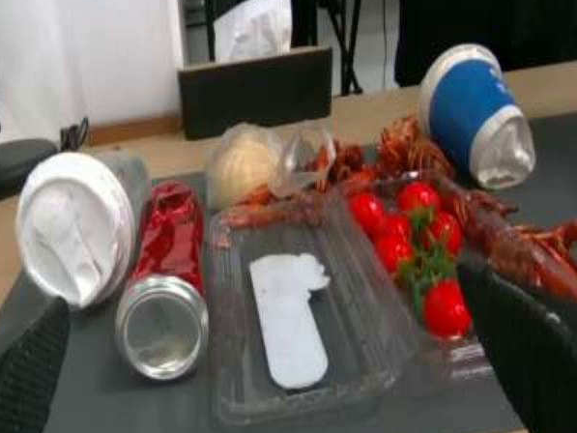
Query: Out of the spot at <531, 269> and the spot at <157, 351>, which one is the farther away?
Result: Of the spot at <531, 269> and the spot at <157, 351>, the one farther from the camera is the spot at <531, 269>.
Query: What's the z-distance of the spot at <67, 432> from the camera?
Result: The spot at <67, 432> lies at roughly 250 millimetres from the camera.
Query: What's the camera's distance to the spot at <455, 216>?
Result: The camera's distance to the spot at <455, 216> comes out to 405 millimetres.
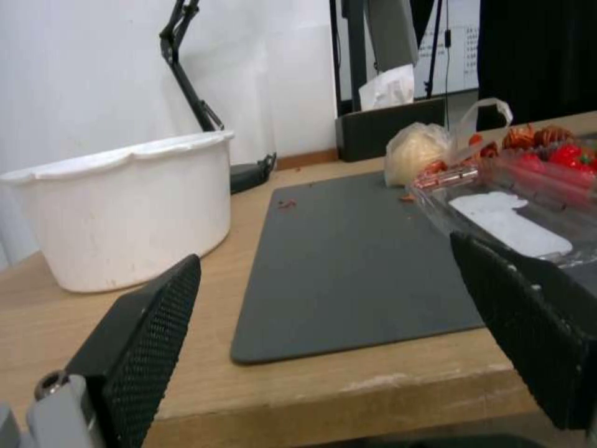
Query: Out of the spot at <347, 272> and the spot at <391, 61>, which one is the farther away?
Result: Of the spot at <347, 272> and the spot at <391, 61>, the one farther from the camera is the spot at <391, 61>.
Query: What's the z-distance of the spot at <331, 70> from the camera?
Result: The spot at <331, 70> lies at roughly 704 millimetres from the camera.
Query: What's the camera's distance to the spot at <73, 213>?
Result: The camera's distance to the spot at <73, 213> comes out to 253 millimetres.
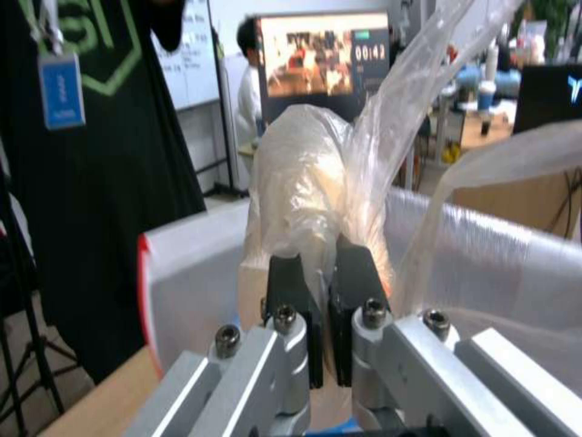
Query: Out of the spot at <38, 37> and the spot at <157, 96>, which one is the farther away?
Result: Of the spot at <38, 37> and the spot at <157, 96>, the one farther from the camera is the spot at <157, 96>.
Query: What's the z-distance of the spot at <36, 98> from the camera?
Result: The spot at <36, 98> lies at roughly 546 millimetres from the camera.
Query: What's the camera's distance to the spot at <342, 107>?
Result: The camera's distance to the spot at <342, 107> comes out to 1379 millimetres.
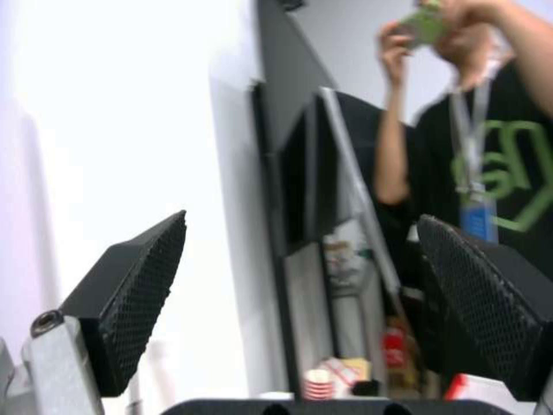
Query: Out of the spot at <204, 341> and the spot at <536, 362>, which one is the farther away?
Result: Of the spot at <204, 341> and the spot at <536, 362>, the one farther from the camera is the spot at <204, 341>.
Query: What's the z-distance of the spot at <395, 75> from the camera?
Result: The spot at <395, 75> lies at roughly 729 millimetres from the camera.
Query: What's the camera's distance to the spot at <189, 59>?
Result: The camera's distance to the spot at <189, 59> comes out to 801 millimetres.
